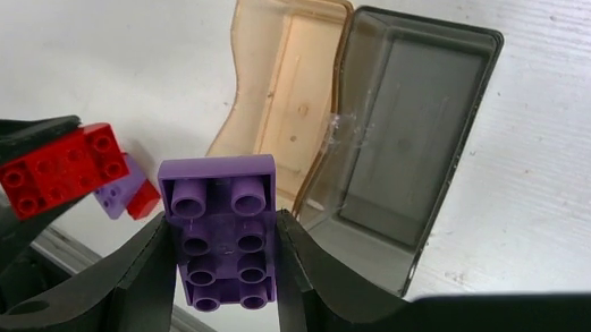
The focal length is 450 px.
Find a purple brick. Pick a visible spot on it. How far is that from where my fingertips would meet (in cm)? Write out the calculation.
Where the fingertips would meet: at (227, 219), depth ≈ 14.9 cm
Purple brick: at (116, 195), depth ≈ 42.5 cm
Ahead = object depth − fingertip depth = 42.5 − 14.9 = 27.6 cm
Right of the fingertips ≈ -11.5 cm
Down from the fingertips ≈ 1.3 cm
Total distance = √(ahead² + right² + down²) = √(27.6² + (-11.5)² + 1.3²) = 29.9 cm
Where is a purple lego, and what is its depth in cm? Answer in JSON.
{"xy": [219, 198], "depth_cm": 13.1}
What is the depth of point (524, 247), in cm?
28.1
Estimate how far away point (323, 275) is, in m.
0.089
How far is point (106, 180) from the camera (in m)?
0.253
